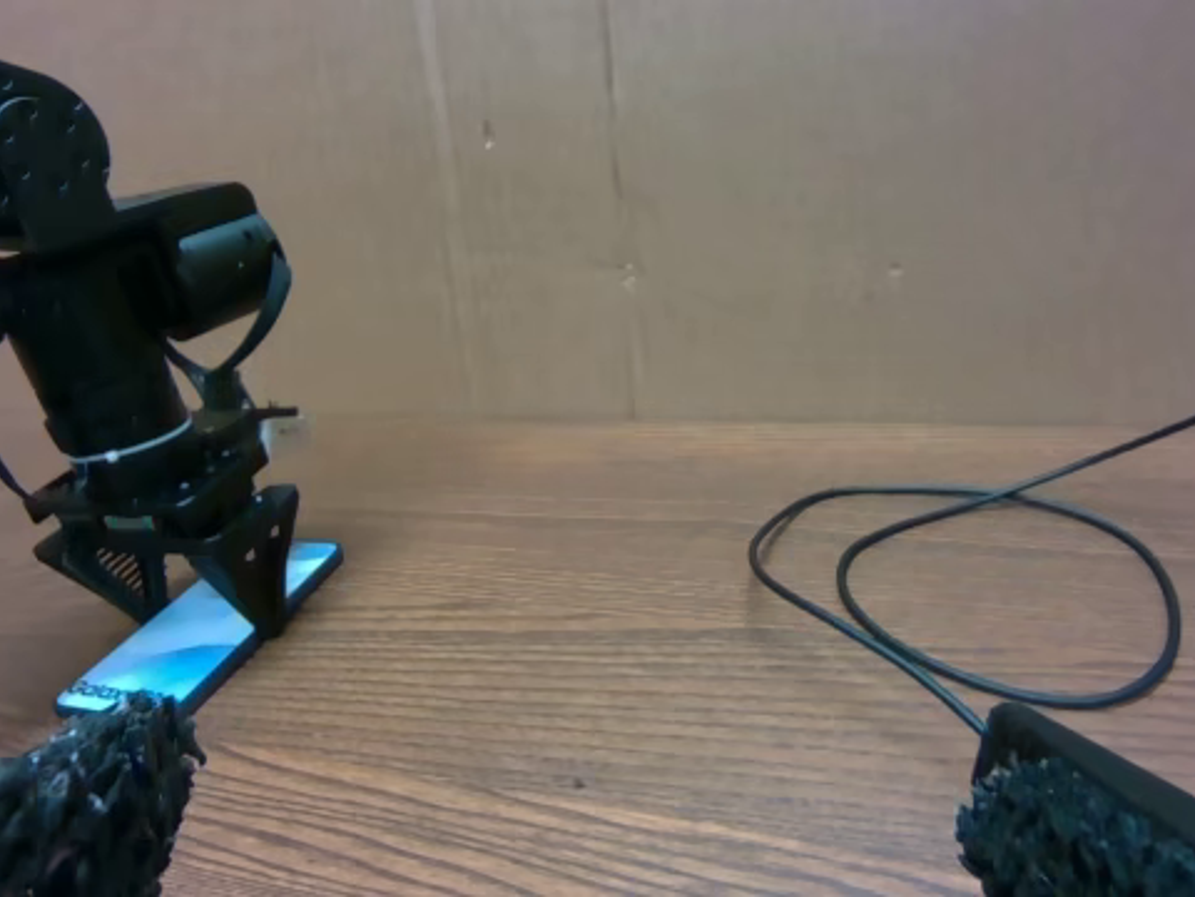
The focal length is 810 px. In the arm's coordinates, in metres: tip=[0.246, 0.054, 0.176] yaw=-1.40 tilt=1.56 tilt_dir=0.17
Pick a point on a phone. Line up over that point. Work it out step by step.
Phone: at (178, 659)
Spot straight below the gripper: below the image
Error right in the image: about -0.232 m
Error up in the image: about 0.254 m
Image right, in the arm's axes = (cos(yaw), sin(yaw)) = (cos(-1.40), sin(-1.40)) = (0.170, -0.985)
Image up, in the arm's axes = (-sin(yaw), cos(yaw)) = (0.985, 0.170)
Move = error right * image right + error up * image up = -0.232 * (0.170, -0.985) + 0.254 * (0.985, 0.170) = (0.211, 0.272) m
Goal = tip + move = (0.246, 0.054) + (0.211, 0.272) = (0.457, 0.326) m
Length of the move = sqrt(0.211^2 + 0.272^2) = 0.344 m
Lined up to begin with (within 0.02 m)? 0.344 >= 0.02, so no
